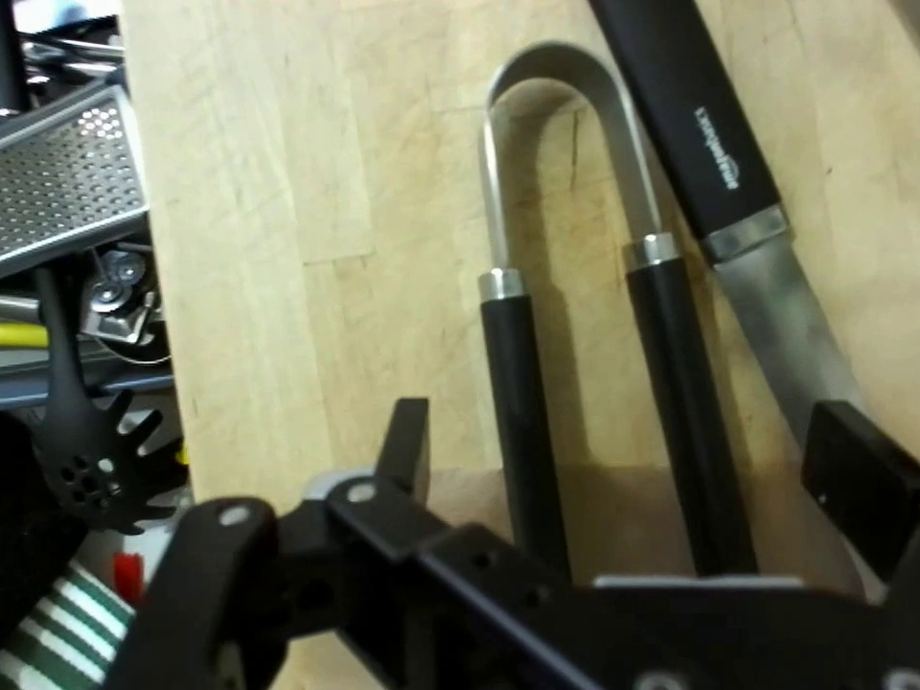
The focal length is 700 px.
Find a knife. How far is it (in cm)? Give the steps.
Position in the image: (655, 30)
Edge pixels: (690, 227), (776, 189)
Span in pixels = √((776 - 690)² + (227 - 189)²) = 94 px
Physical span ≈ 2.6 cm
Distance from the camera = focal length × physical span / span in pixels = 700 × 2.6 / 94 = 19.4 cm
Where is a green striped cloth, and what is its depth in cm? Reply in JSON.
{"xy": [58, 653], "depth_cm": 37.0}
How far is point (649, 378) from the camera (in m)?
0.218
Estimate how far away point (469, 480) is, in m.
0.219
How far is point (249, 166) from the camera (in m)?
0.215
